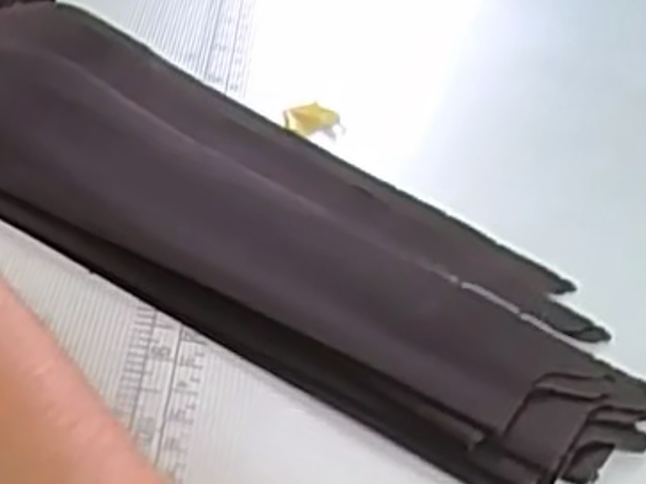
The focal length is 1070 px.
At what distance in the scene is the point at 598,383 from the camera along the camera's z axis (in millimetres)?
328

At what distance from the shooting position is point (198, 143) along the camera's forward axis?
0.381 meters

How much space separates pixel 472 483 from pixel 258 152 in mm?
147

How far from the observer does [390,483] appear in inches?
11.32

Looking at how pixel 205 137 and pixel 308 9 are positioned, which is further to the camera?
pixel 308 9

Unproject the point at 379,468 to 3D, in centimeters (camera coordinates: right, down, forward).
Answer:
(1.5, 6.0, 29.1)

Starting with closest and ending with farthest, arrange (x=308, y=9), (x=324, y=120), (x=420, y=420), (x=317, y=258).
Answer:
(x=420, y=420), (x=317, y=258), (x=324, y=120), (x=308, y=9)

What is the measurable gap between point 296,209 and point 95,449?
0.153 meters

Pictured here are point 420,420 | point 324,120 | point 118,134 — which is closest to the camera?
point 420,420

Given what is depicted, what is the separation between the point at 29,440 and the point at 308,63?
1.706 feet

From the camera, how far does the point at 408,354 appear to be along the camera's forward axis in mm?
313

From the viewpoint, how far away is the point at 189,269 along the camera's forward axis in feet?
1.069

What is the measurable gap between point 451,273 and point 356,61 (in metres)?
0.371

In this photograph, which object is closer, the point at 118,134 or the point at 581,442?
the point at 581,442

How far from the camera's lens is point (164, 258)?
329mm

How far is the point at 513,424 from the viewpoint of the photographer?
304 millimetres

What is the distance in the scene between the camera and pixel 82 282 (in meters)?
0.329

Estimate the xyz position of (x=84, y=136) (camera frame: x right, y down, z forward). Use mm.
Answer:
(-83, -37, 367)

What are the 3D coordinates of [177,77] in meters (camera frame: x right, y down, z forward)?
(-0.058, -0.066, 0.420)

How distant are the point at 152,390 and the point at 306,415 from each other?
4.5 cm

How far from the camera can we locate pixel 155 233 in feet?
1.090

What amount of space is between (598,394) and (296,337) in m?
0.090

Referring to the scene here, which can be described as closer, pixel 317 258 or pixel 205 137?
pixel 317 258
